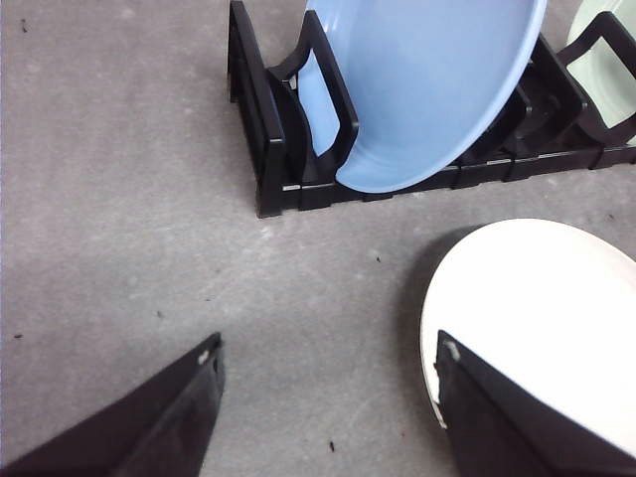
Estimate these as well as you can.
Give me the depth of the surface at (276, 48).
approximately 40.4 centimeters
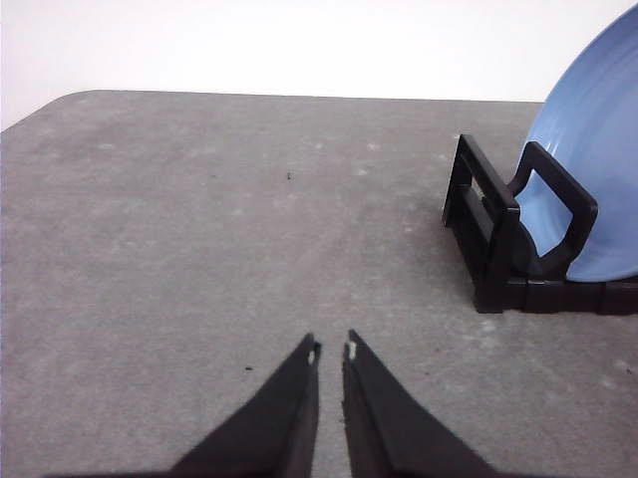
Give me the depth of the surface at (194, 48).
approximately 67.5 centimeters
